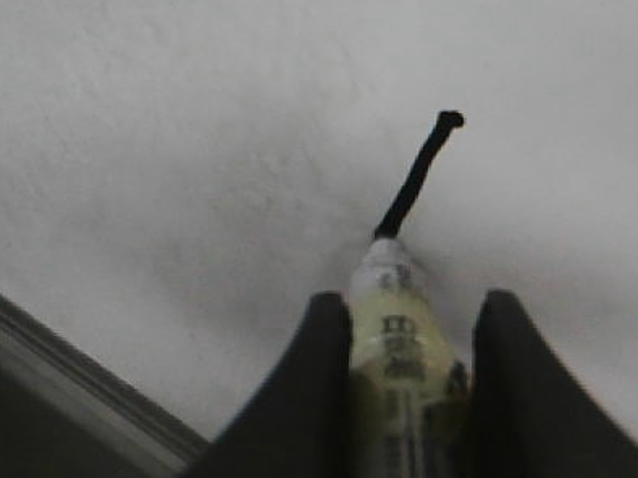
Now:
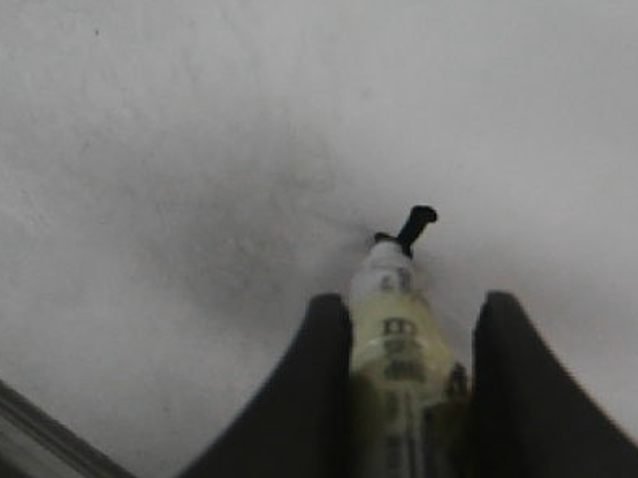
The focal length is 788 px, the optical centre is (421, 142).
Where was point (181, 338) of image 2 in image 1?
[206, 264]
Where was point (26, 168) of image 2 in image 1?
[49, 94]
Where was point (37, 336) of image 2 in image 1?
[64, 267]
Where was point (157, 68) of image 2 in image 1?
out of view
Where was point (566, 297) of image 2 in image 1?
[603, 205]
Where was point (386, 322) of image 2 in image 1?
on the gripper
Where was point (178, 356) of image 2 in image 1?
[203, 282]
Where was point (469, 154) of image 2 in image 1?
[499, 55]
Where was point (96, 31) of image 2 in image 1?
out of view
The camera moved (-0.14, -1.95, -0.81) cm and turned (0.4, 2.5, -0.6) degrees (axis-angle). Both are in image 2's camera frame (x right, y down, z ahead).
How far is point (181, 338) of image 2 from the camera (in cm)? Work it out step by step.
Match in image 1: (206, 264)
Lens distortion: small
Corrected for the turn = (206, 264) rotated by (-0.4, -2.5, 0.6) degrees = (167, 269)
Disparity in y = 269 - 338 = -69 px
Pixels from centre = 269 - 142 = 127 px
Depth = (focal length * move down - pixels from centre * move ahead) / disparity = (788 * (-1.95) - 127 * (-0.81)) / (-69) = (-1536.6 - (-102.87)) / (-69) = -1433.73 / (-69) = 20.8 cm
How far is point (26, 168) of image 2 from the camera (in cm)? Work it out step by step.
Match in image 1: (49, 94)
Lens distortion: small
Corrected for the turn = (49, 94) rotated by (-0.4, -2.5, 0.6) degrees = (7, 94)
Disparity in y = 94 - 168 = -74 px
Pixels from centre = 94 - 142 = -48 px
Depth = (focal length * move down - pixels from centre * move ahead) / disparity = (788 * (-1.95) - (-48) * (-0.81)) / (-74) = (-1536.6 - 38.88) / (-74) = -1575.48 / (-74) = 21.3 cm
